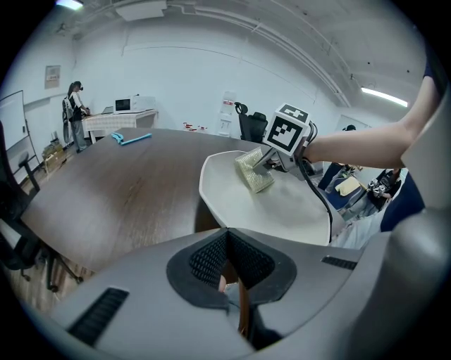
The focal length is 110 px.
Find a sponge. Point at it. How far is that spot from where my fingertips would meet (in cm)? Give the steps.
Where the fingertips would meet: pixel (234, 225), depth: about 11.0 cm
Sponge: pixel (244, 163), depth: about 32.5 cm
Ahead = object depth - fingertip depth = 32.5 - 11.0 = 21.5 cm
Right of the fingertips: about 4.6 cm
Down from the fingertips: about -9.5 cm
Total distance = sqrt(ahead^2 + right^2 + down^2) = sqrt(21.5^2 + 4.6^2 + (-9.5)^2) = 24.0 cm
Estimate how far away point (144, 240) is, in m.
0.15
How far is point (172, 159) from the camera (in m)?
0.38
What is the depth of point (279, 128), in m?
0.18
